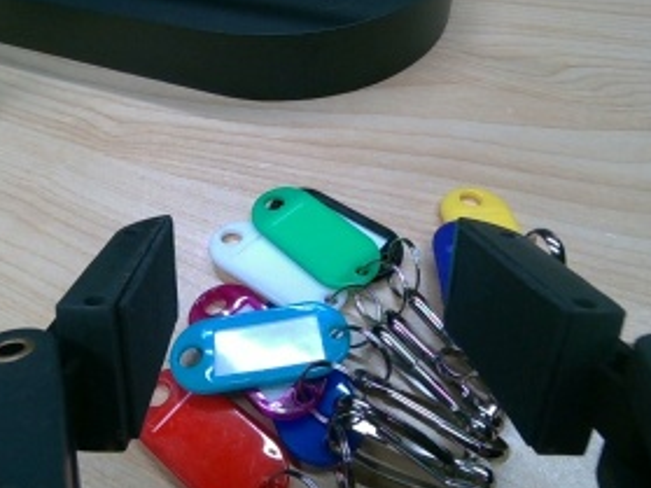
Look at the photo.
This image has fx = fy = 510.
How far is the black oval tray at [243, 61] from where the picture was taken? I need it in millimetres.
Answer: around 193 millimetres
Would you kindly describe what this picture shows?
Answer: Dark gripper jaws are positioned around a pile of colourful plastic key tags with metal rings and clips on a light wooden surface, with a dark rounded object behind them.
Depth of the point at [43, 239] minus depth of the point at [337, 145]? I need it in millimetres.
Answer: around -26 millimetres
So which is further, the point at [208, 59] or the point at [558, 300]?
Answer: the point at [208, 59]
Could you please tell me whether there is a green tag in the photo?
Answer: Yes, there is.
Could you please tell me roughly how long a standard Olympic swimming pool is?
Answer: A standard Olympic swimming pool is 50 metres long.
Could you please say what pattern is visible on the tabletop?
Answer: A light wood grain.
